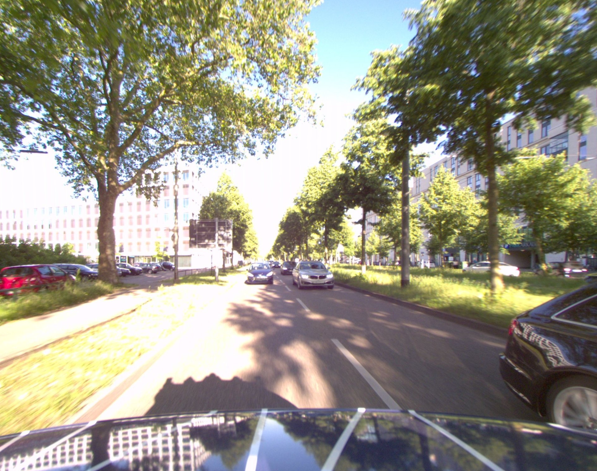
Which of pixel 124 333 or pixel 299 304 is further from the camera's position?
pixel 299 304

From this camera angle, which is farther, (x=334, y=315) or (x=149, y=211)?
(x=149, y=211)

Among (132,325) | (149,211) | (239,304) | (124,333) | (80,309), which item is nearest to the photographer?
(124,333)

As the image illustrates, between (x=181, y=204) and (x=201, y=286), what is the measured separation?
58.0 metres

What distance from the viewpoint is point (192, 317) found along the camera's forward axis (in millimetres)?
7293

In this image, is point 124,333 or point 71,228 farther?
point 71,228

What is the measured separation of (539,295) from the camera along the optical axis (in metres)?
2.77

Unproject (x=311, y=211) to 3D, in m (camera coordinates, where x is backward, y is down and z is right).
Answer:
(-26.75, -2.13, 0.98)

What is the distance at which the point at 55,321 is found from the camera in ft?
20.7

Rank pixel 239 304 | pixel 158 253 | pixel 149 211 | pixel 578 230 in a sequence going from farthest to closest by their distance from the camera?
pixel 149 211
pixel 158 253
pixel 578 230
pixel 239 304

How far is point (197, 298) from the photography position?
1063 centimetres

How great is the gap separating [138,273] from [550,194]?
35.9 metres

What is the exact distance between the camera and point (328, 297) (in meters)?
12.1

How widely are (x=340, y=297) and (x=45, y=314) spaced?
9.97 metres

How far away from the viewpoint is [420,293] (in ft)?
33.2

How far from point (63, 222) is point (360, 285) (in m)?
90.5

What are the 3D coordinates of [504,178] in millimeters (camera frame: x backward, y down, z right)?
(-20511, -3496, 12946)

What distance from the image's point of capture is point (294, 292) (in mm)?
13855

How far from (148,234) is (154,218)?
4513mm

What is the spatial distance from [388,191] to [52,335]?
14.8 m

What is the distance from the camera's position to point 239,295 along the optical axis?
13148 mm

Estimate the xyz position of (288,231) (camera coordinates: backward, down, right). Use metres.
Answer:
(-39.30, -0.48, -1.58)

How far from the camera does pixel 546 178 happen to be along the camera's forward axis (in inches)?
749
